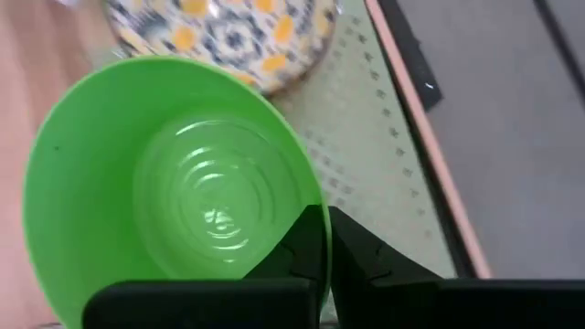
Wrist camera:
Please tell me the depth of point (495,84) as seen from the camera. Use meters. 1.29 metres
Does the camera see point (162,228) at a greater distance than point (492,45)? no
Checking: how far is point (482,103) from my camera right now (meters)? 1.27 metres
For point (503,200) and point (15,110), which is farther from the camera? point (503,200)
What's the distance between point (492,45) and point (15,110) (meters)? 1.62 metres
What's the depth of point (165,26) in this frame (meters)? 0.19 metres
